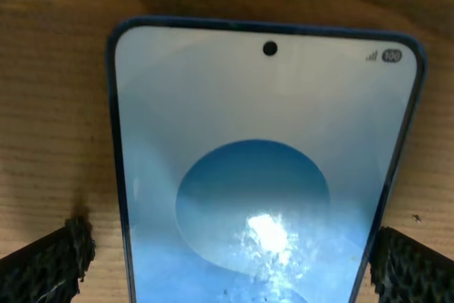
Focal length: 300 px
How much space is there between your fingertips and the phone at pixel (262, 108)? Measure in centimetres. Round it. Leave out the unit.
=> 5
